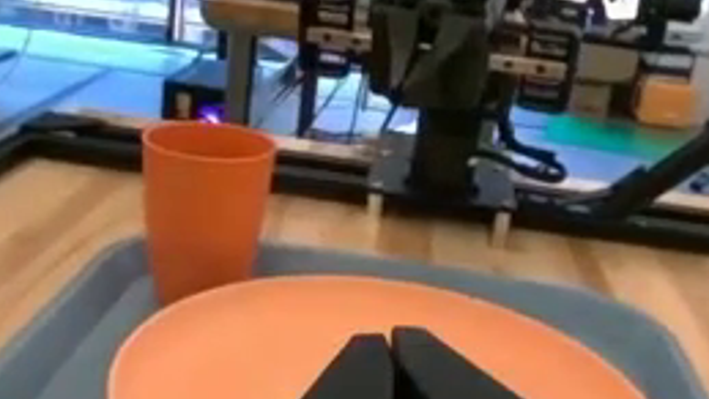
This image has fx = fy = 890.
Please compare the spot at (521, 340) and the spot at (329, 173) and say which is nearer to the camera.
Answer: The spot at (521, 340)
What depth does the camera see the spot at (15, 102) at? I need it in inches.
Answer: About 143.5 in
camera to the spot at (398, 34) distance pls
I need it in inches.
Answer: About 22.3 in
how far away is the spot at (39, 50) from the camera in this shot
I need it in inches.
Answer: About 174.9 in
How far is the spot at (143, 362) from me, looking through this camera? I need it in inches.
Answer: About 16.7 in
Length of the straight line joining the spot at (138, 233) and the spot at (39, 50)? I need it in inches.
Answer: About 163.1 in
What's the depth of the spot at (138, 233) in this frame? I need it in inches.
Answer: About 25.3 in
